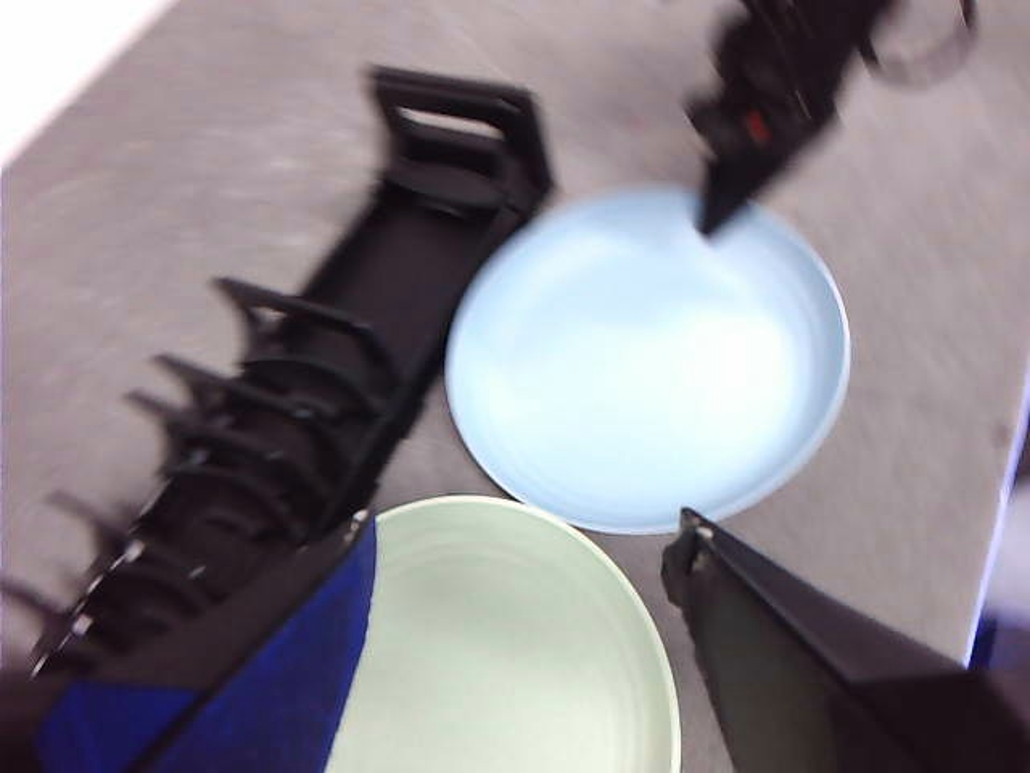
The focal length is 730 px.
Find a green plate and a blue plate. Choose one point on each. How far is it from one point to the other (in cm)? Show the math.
Green plate: pixel (512, 659), depth ≈ 33.9 cm
Blue plate: pixel (646, 369), depth ≈ 39.6 cm
Offset in the image plane ≈ 15.3 cm
Depth offset = 39.6 − 33.9 = 5.7 cm
Total distance = √(offset in the image plane² + depth offset²) = √(15.3² + 5.7²) = 16.3 cm
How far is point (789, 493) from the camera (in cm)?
34.6
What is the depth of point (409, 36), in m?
0.59
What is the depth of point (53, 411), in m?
0.49
